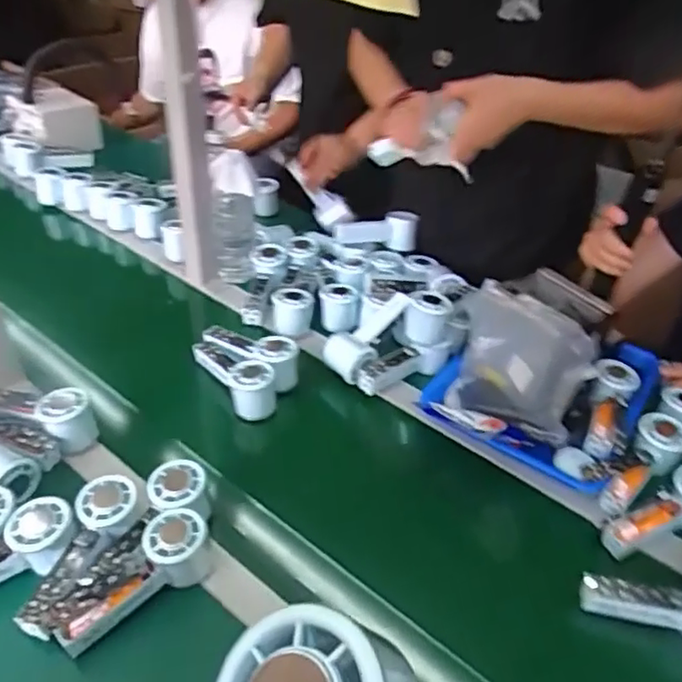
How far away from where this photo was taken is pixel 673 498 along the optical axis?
2.241 feet

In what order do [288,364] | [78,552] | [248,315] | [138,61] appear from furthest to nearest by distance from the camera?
[138,61]
[248,315]
[288,364]
[78,552]

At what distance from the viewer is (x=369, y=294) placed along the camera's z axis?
0.920 m

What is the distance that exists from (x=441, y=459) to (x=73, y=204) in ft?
2.680

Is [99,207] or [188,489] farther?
[99,207]

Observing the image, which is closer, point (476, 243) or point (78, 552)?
point (78, 552)

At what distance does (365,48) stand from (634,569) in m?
0.866

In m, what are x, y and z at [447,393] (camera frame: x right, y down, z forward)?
(0.150, 0.074, 0.866)

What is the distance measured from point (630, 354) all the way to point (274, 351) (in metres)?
0.524

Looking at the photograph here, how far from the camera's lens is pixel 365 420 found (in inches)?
35.03

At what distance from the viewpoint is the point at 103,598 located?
0.575 m

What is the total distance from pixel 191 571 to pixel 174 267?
57.6cm

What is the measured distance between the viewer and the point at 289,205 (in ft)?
4.029

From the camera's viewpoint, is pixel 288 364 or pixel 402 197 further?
pixel 402 197

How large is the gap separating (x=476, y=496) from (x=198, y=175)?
0.647 m

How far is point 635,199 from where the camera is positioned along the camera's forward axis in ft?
2.508

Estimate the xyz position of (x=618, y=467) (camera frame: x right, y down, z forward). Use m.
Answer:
(0.334, 0.152, 0.736)

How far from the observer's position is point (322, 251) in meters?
1.048

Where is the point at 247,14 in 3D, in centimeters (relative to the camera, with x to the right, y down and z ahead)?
(-21.9, -76.9, 146.2)

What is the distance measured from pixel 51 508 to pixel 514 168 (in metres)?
0.795

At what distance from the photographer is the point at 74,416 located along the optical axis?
28.29 inches

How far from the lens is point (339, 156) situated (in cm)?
109.0

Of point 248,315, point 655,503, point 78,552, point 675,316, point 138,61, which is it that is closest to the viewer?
point 78,552
